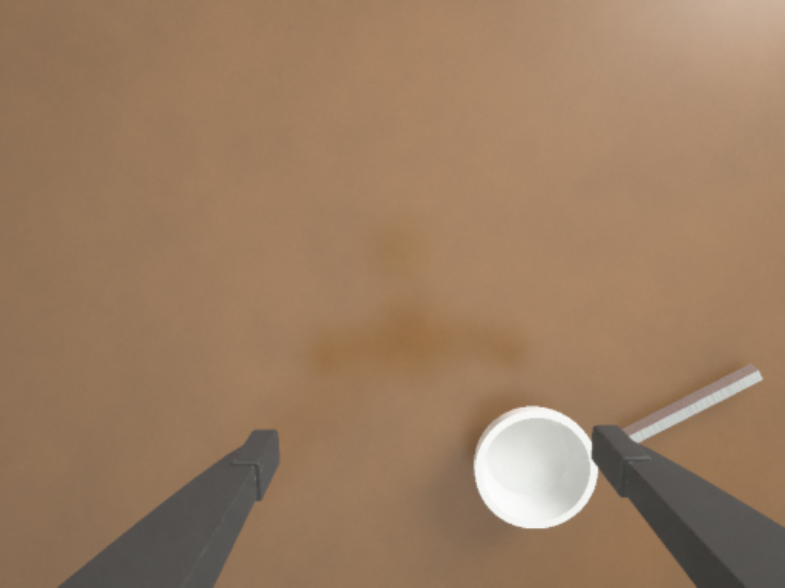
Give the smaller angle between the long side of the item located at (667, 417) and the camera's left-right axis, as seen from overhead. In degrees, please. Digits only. 28
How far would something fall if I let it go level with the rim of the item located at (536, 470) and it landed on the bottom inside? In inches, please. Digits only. 0.6
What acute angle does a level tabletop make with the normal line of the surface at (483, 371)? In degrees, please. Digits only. 90
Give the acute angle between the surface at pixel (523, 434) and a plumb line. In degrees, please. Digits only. 90
